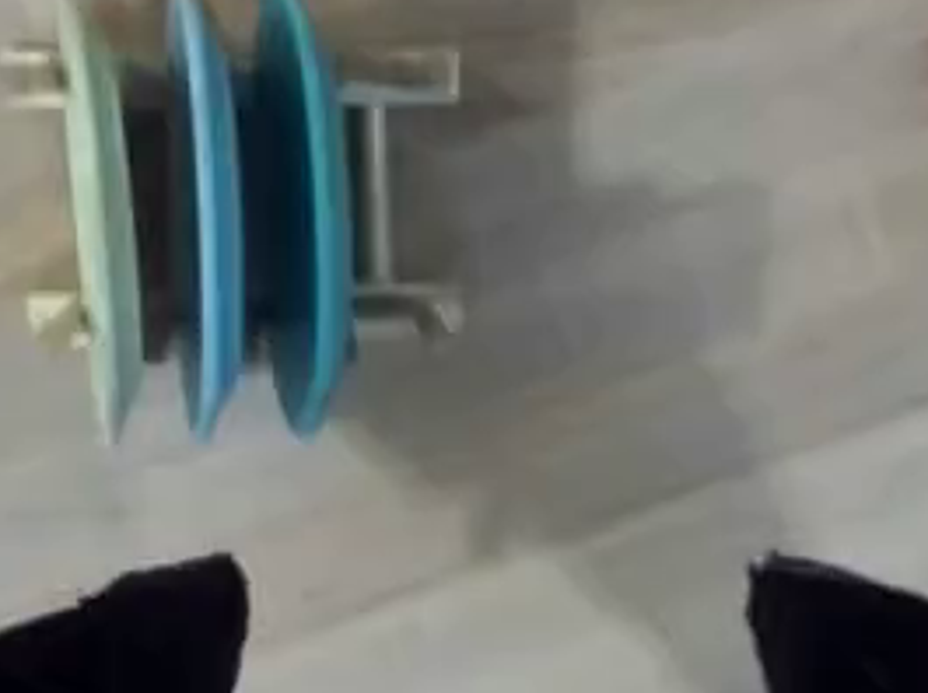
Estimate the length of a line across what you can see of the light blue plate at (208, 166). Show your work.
True size ≈ 9.5 cm
Edges: (204, 8), (211, 431)
Apparent size = √((211 - 204)² + (431 - 8)²) = 423 px
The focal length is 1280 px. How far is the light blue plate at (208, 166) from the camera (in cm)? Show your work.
Distance = focal length × true size / apparent size = 1280 × 9.5 / 423 = 28.7 cm
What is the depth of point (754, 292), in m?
0.416
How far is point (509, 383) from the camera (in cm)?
41.4
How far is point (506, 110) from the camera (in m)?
0.387
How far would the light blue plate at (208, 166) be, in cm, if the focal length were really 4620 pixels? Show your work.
Distance = focal length × true size / apparent size = 4620 × 9.5 / 423 = 103.8 cm
